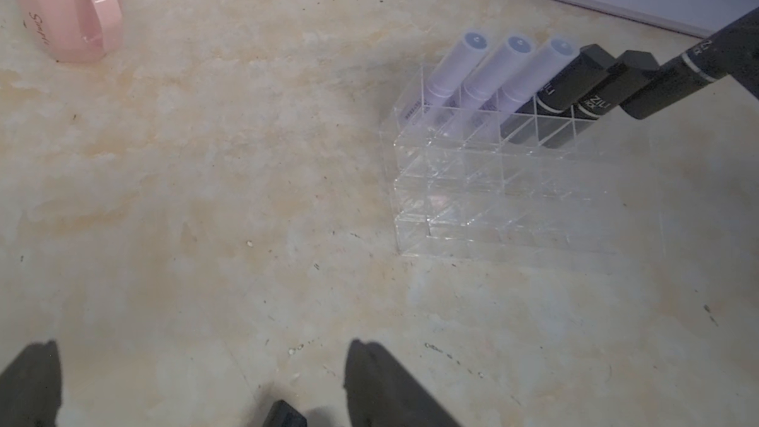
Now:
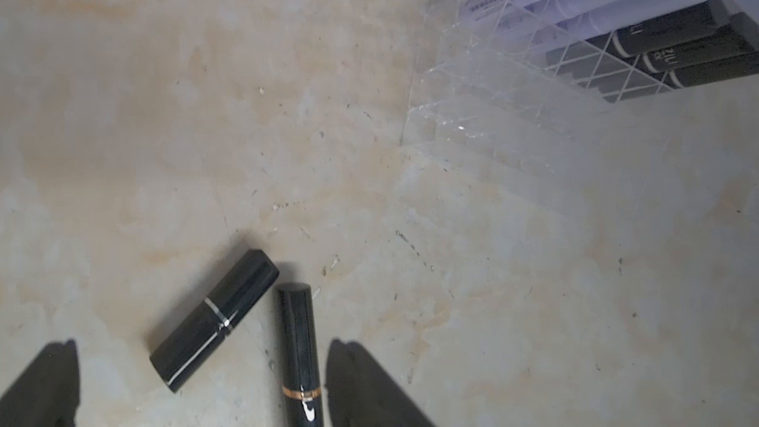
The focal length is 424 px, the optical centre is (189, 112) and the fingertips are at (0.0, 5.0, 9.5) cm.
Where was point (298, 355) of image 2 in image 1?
out of view
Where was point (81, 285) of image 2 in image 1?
out of view
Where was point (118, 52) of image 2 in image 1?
[120, 249]
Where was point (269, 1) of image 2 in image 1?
[237, 166]
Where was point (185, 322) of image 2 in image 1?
out of view
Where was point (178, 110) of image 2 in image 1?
[179, 283]
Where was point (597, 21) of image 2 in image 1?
[512, 94]
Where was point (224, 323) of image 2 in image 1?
out of view
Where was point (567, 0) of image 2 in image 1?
[474, 89]
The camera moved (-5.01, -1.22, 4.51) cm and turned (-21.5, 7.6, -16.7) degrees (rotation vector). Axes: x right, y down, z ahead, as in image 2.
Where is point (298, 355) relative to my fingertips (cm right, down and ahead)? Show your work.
Same point in image 1: out of view, so can't triangulate
Depth ≈ 21.5 cm
Right of the camera ≈ 5.5 cm
Down from the camera ≈ 11.4 cm
From the fingertips = (right, down, depth) - fingertips = (5.5, 11.4, 21.5) - (0.0, 5.0, 9.5) = (5.5, 6.4, 12.0) cm
Is that point where the fingertips would close? no
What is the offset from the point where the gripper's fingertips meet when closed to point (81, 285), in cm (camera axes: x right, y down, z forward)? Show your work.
Same point in image 1: out of view, so can't triangulate
Depth ≈ 20.8 cm
Right of the camera ≈ -5.4 cm
Down from the camera ≈ 7.9 cm
From the fingertips = (right, down, depth) - fingertips = (-5.4, 7.9, 20.8) - (0.0, 5.0, 9.5) = (-5.4, 2.9, 11.3) cm
Is that point where the fingertips would close? no
